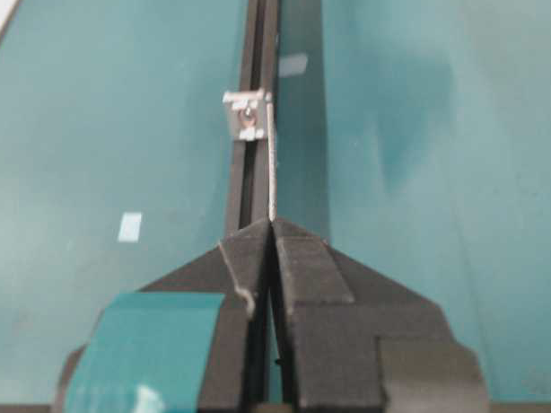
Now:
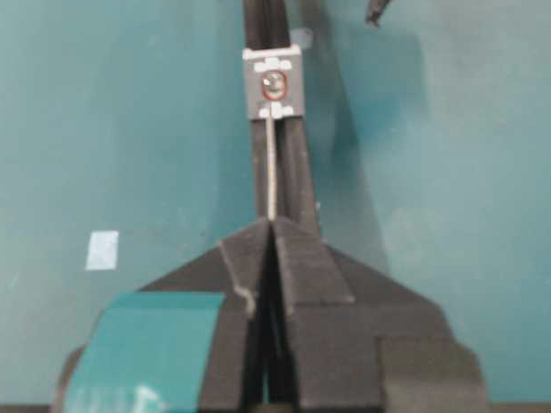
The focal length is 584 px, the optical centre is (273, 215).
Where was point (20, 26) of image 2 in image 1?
[83, 50]
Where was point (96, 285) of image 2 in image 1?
[124, 251]
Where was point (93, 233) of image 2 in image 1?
[124, 213]
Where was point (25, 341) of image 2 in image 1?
[75, 286]
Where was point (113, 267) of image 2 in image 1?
[138, 240]
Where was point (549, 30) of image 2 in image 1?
[503, 61]
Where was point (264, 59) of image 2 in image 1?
[238, 100]
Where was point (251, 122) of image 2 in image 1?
[232, 142]
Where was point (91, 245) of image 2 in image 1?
[122, 222]
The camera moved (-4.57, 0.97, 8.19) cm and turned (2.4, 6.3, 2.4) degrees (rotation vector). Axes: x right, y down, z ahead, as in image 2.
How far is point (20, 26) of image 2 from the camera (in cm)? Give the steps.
Same point in image 1: (83, 50)
Lens distortion: small
Corrected for the turn = (83, 50) rotated by (-2.4, -6.3, -2.4) degrees = (5, 79)
Shift in y = 79 - 26 = 53 px
Pixels from centre = 79 - 215 = -136 px
Depth = (focal length * move down - pixels from centre * move ahead) / shift = (584 * 0.97 - (-136) * 8.19) / 53 = (566.48 - (-1113.84)) / 53 = 1680.32 / 53 = 31.7 cm
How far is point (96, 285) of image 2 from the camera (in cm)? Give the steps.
Same point in image 1: (124, 251)
Lens distortion: small
Corrected for the turn = (124, 251) rotated by (-2.4, -6.3, -2.4) degrees = (55, 285)
Shift in x = 55 - 96 = -41 px
Pixels from centre = 55 - 273 = -218 px
Depth = (focal length * move right - pixels from centre * move ahead) / shift = (584 * (-4.57) - (-218) * 8.19) / (-41) = (-2668.88 - (-1785.42)) / (-41) = -883.46 / (-41) = 21.5 cm
